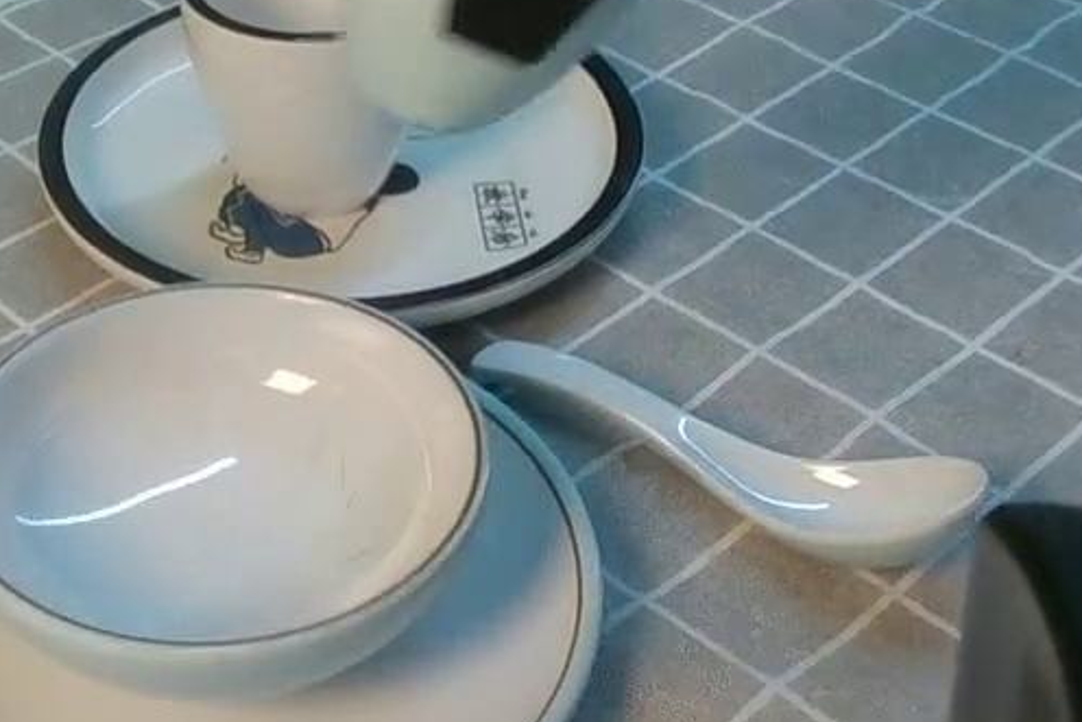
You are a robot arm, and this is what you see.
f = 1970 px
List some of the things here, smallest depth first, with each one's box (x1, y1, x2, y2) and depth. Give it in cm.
white ceramic spoon: [471, 340, 988, 569]; 49.1 cm
white plate: [39, 11, 644, 327]; 62.8 cm

